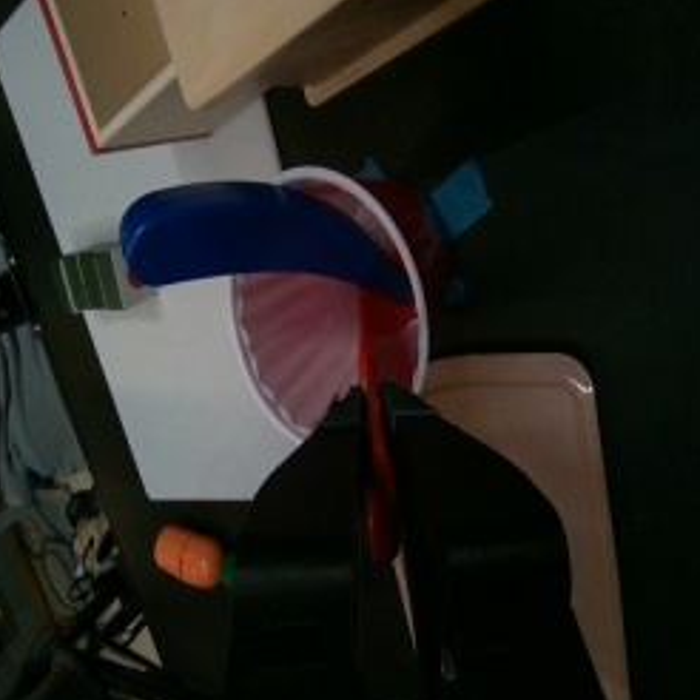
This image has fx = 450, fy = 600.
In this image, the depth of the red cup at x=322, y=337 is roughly 10.0 inches.
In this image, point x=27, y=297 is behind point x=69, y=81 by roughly 9.6 inches.
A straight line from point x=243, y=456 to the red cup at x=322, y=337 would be 8.0 inches long.
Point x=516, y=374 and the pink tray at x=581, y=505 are 3.0 inches apart.
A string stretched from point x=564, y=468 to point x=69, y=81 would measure 14.1 inches.
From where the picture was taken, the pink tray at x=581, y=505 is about 11.0 inches away.
